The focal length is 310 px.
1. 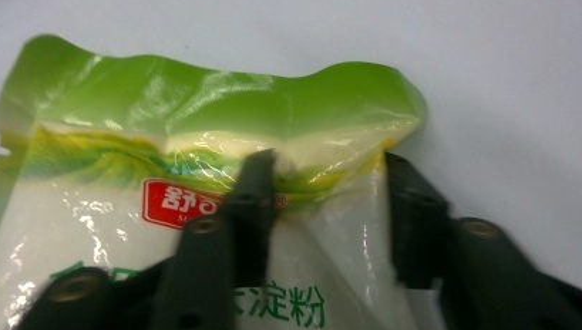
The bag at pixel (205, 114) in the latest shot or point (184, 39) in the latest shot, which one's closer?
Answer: The bag at pixel (205, 114) in the latest shot.
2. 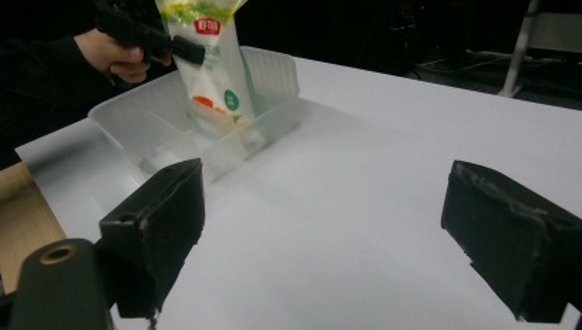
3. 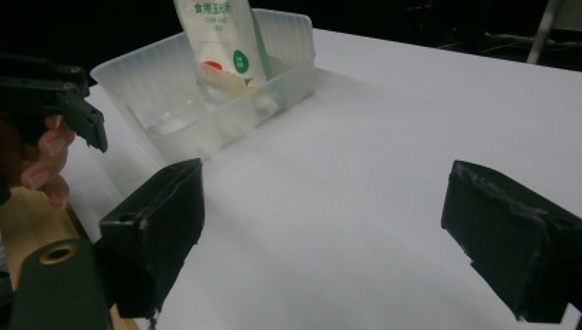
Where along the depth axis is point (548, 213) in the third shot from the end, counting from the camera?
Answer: 110 mm.
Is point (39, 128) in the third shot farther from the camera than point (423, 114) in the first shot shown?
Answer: Yes.
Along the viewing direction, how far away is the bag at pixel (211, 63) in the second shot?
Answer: 370 mm.
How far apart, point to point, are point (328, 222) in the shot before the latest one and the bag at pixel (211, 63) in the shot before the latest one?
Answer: 232 mm.
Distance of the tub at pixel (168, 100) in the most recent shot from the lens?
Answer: 395 mm.
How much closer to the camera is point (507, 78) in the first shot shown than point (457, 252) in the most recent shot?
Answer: 87 mm.
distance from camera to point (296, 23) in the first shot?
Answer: 149 mm.
